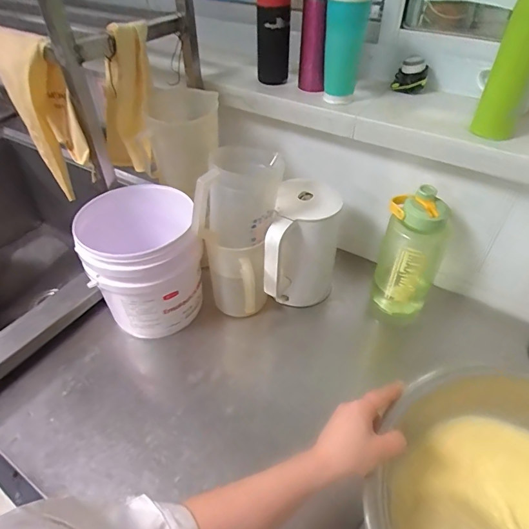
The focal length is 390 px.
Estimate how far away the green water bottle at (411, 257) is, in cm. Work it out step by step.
Opposite edges: (425, 184), (397, 315)
Actual size ≈ 26.2 cm
Size in the image = √((425 − 397)² + (315 − 184)²) = 134 px
Depth = focal length × actual size / size in the image = 390 × 26.2 / 134 = 76.3 cm
